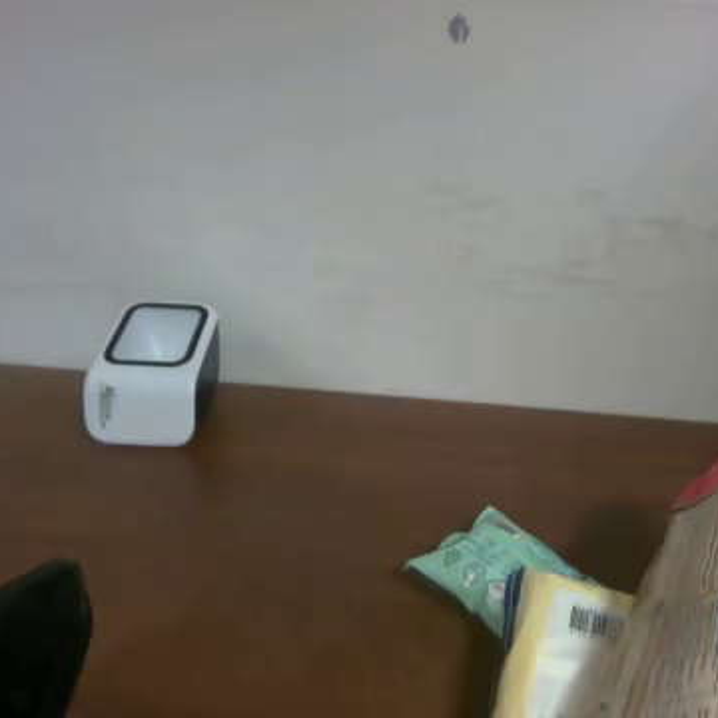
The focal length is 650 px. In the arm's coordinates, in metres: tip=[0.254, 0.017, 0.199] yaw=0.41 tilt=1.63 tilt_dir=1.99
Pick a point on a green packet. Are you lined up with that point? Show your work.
Green packet: pixel (481, 555)
Spot straight below the gripper: below the image
Gap right in the image ≈ 0.051 m
Gap up in the image ≈ 0.234 m
Image right, in the arm's axes = (cos(yaw), sin(yaw)) = (cos(0.41), sin(0.41)) = (0.917, 0.399)
Image up, in the arm's axes = (-sin(yaw), cos(yaw)) = (-0.399, 0.917)
Move = gap right × image right + gap up × image up = 0.051 × (0.917, 0.399) + 0.234 × (-0.399, 0.917) = (-0.047, 0.235) m
Target = tip + move = (0.254, 0.017) + (-0.047, 0.235) = (0.207, 0.252) m
Length of the move = √((-0.047)² + 0.235²) = 0.240 m
Lined up (within 0.02 m)? 0.240 ≥ 0.02, so no
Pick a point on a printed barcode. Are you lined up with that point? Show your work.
Printed barcode: pixel (593, 621)
Spot straight below the gripper: below the image
Gap right in the image ≈ 0.099 m
Gap up in the image ≈ 0.171 m
Image right, in the arm's axes = (cos(yaw), sin(yaw)) = (cos(0.41), sin(0.41)) = (0.917, 0.399)
Image up, in the arm's axes = (-sin(yaw), cos(yaw)) = (-0.399, 0.917)
Move = gap right × image right + gap up × image up = 0.099 × (0.917, 0.399) + 0.171 × (-0.399, 0.917) = (0.023, 0.196) m
Target = tip + move = (0.254, 0.017) + (0.023, 0.196) = (0.277, 0.213) m
Length of the move = √(0.023² + 0.196²) = 0.197 m
Lined up (within 0.02 m)? 0.197 ≥ 0.02, so no
